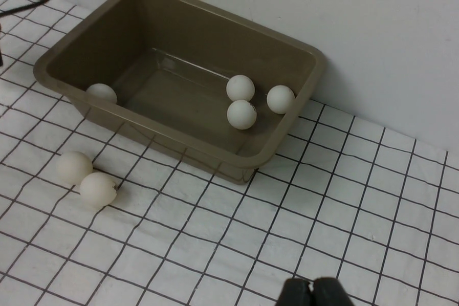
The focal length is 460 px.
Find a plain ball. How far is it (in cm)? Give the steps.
Pixel: (73, 162)
Opposite edges: (60, 179), (85, 155)
Size in the image = √((85 - 60)² + (179 - 155)²) = 35 px
Actual size ≈ 4.2 cm
Distance from the camera = focal length × actual size / size in the image = 460 × 4.2 / 35 = 55.2 cm
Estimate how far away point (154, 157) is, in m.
0.613
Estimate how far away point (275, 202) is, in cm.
59.7
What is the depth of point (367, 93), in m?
0.665
